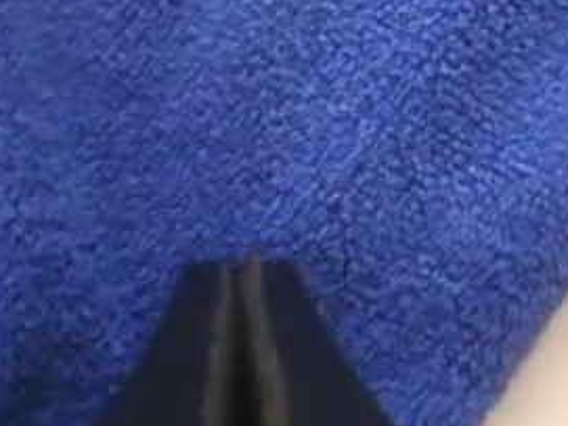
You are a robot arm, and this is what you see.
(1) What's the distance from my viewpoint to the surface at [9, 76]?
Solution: 0.105 meters
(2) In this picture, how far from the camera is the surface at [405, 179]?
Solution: 0.115 meters
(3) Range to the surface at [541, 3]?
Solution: 0.118 meters
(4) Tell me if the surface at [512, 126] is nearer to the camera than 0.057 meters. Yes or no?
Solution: no
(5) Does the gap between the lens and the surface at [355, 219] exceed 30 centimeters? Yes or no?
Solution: no
